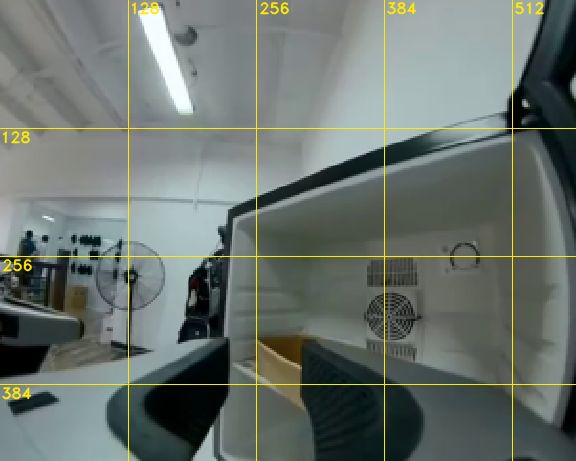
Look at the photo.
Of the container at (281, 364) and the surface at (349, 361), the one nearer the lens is the surface at (349, 361).
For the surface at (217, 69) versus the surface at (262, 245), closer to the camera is the surface at (262, 245).
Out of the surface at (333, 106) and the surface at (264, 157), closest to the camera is the surface at (333, 106).
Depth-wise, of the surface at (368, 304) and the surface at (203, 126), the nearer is the surface at (368, 304).
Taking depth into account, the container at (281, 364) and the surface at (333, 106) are 1869mm apart.
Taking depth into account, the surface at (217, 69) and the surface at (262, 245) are 2364mm apart.
